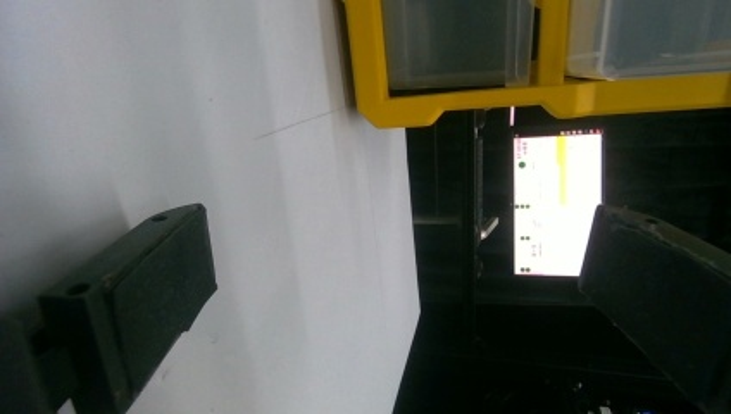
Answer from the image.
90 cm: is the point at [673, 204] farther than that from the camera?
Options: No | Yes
Yes
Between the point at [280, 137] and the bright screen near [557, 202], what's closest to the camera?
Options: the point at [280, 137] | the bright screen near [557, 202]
the point at [280, 137]
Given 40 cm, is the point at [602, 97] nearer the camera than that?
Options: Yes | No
Yes
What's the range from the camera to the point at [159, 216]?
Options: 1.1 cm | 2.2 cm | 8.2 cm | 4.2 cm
8.2 cm
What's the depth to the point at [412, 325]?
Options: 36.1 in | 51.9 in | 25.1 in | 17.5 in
17.5 in
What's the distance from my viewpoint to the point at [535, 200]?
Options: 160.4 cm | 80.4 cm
160.4 cm
